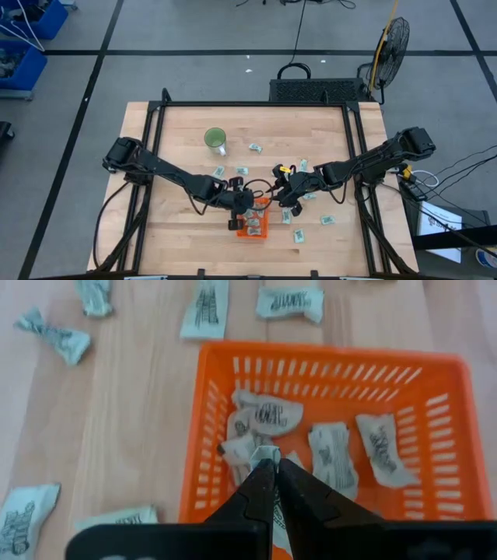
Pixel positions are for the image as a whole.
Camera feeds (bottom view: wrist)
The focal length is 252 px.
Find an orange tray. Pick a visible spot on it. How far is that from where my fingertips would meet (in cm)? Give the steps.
Where the fingertips would meet: at (273, 466), depth ≈ 11.0 cm
Orange tray: at (442, 385), depth ≈ 14.8 cm
Ahead = object depth − fingertip depth = 14.8 − 11.0 = 3.8 cm
Right of the fingertips ≈ 10.5 cm
Down from the fingertips ≈ -4.1 cm
Distance = √(ahead² + right² + down²) = √(3.8² + 10.5² + (-4.1)²) = 11.9 cm
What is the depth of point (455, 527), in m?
0.04
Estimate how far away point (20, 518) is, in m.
0.17
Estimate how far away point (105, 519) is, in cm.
16.3
